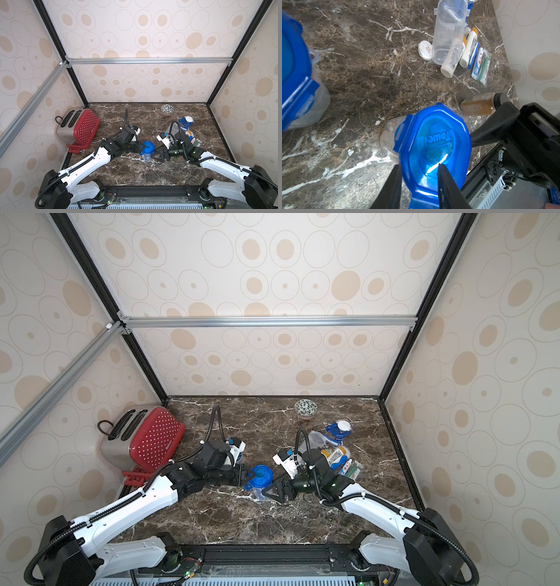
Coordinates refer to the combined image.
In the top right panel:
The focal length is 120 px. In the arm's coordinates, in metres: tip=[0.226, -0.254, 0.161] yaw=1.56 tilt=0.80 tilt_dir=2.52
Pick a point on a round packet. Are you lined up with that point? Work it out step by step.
Round packet: pixel (424, 50)
Spot straight below the gripper: (415, 168)
Offset right in the picture ≈ 0.095 m
Offset up in the picture ≈ 0.206 m
Picture right, in the arm's axes = (cos(yaw), sin(yaw)) = (cos(1.56), sin(1.56)) = (0.011, 1.000)
Picture up, in the arm's axes = (-sin(yaw), cos(yaw)) = (-1.000, 0.011)
Move = offset right × picture right + offset up × picture up = 0.095 × (0.011, 1.000) + 0.206 × (-1.000, 0.011) = (-0.205, 0.097) m
New position = tip + move = (0.226, -0.254) + (-0.205, 0.097) = (0.021, -0.157) m
Distance to move = √((-0.205)² + 0.097²) = 0.227 m
Lined up (within 0.02 m)? 0.227 ≥ 0.02, so no
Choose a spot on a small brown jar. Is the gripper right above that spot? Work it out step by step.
Small brown jar: pixel (478, 105)
Spot straight below the gripper: (415, 168)
Offset right in the picture ≈ 0.227 m
Offset up in the picture ≈ 0.079 m
Picture right, in the arm's axes = (cos(yaw), sin(yaw)) = (cos(1.56), sin(1.56)) = (0.011, 1.000)
Picture up, in the arm's axes = (-sin(yaw), cos(yaw)) = (-1.000, 0.011)
Move = offset right × picture right + offset up × picture up = 0.227 × (0.011, 1.000) + 0.079 × (-1.000, 0.011) = (-0.077, 0.228) m
New position = tip + move = (0.226, -0.254) + (-0.077, 0.228) = (0.149, -0.026) m
Distance to move = √((-0.077)² + 0.228²) = 0.241 m
Lined up (within 0.02 m)? 0.241 ≥ 0.02, so no
